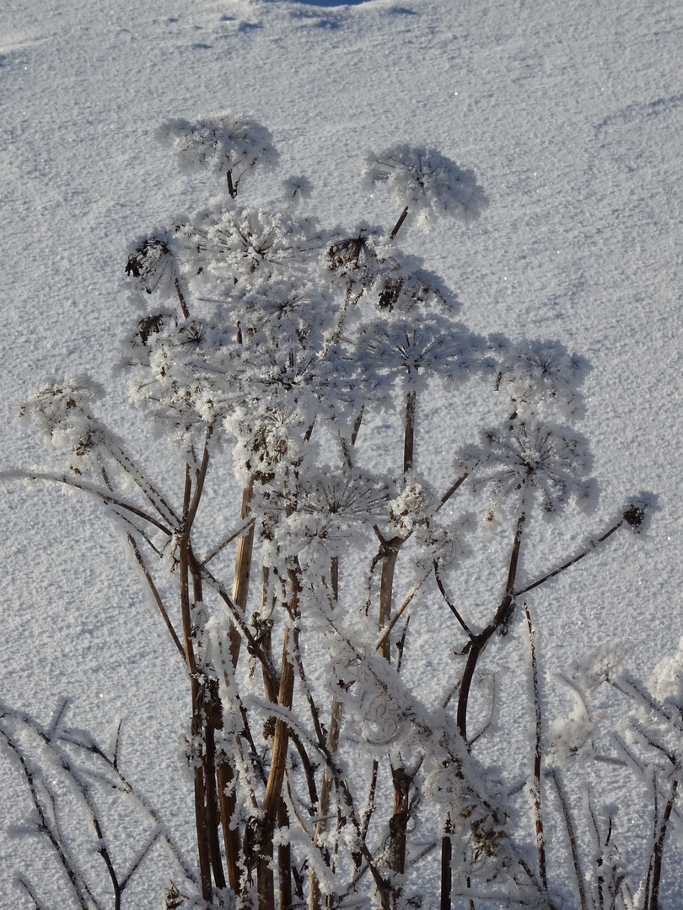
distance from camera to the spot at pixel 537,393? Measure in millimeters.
947 millimeters.
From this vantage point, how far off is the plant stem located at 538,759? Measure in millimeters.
1059 millimeters.
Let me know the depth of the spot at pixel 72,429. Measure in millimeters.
975 millimeters.
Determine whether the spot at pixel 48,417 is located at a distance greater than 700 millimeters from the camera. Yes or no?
Yes.
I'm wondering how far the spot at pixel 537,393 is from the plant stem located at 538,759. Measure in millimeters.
297 millimeters.
